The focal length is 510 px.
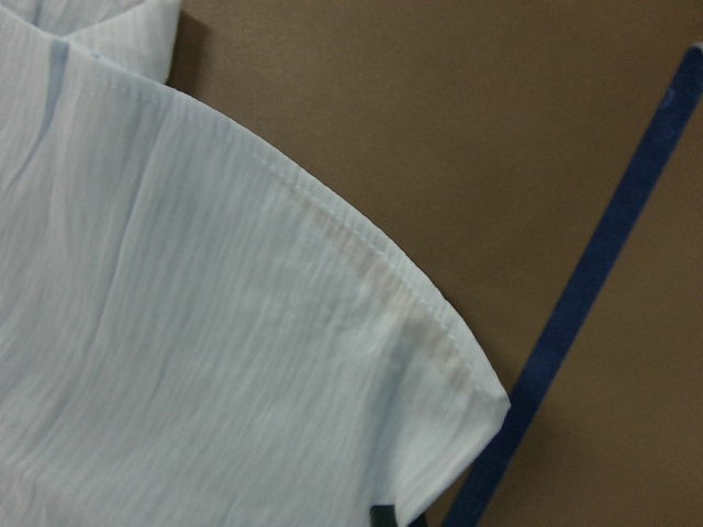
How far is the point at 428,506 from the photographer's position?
0.17 meters

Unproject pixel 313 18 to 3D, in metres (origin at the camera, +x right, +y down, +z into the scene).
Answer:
(-0.014, -0.088, 0.183)

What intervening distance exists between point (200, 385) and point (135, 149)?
9.1cm

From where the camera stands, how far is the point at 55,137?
0.20m

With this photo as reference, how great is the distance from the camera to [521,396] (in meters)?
0.17

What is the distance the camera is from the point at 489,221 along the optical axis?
0.17 m

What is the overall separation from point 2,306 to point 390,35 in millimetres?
184

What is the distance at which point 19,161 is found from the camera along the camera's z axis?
0.666 feet

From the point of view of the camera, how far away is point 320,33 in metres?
0.18

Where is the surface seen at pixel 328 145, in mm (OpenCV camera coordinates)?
(-9, -42, 181)

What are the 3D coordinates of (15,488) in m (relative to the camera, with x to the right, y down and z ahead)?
(-0.134, 0.090, 0.200)

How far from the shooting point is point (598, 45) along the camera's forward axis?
0.16m

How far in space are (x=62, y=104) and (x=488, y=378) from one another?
187mm

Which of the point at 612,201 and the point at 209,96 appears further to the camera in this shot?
the point at 209,96

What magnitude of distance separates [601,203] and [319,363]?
0.353 feet

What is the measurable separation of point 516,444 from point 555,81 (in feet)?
0.39

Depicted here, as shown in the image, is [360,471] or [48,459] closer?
[360,471]

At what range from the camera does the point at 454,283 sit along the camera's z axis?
6.78 inches

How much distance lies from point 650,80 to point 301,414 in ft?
0.52

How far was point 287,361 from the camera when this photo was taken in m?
0.18

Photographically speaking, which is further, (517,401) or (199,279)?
(199,279)
